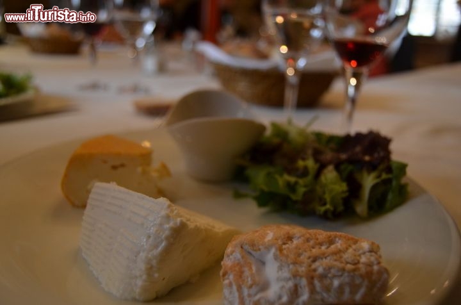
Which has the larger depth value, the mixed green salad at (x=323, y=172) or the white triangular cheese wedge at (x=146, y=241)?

mixed green salad

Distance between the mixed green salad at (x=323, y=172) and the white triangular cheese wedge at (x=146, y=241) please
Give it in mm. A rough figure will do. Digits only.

113

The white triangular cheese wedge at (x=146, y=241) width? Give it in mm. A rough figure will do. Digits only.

44

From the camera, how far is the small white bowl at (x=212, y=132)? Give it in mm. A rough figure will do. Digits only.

363

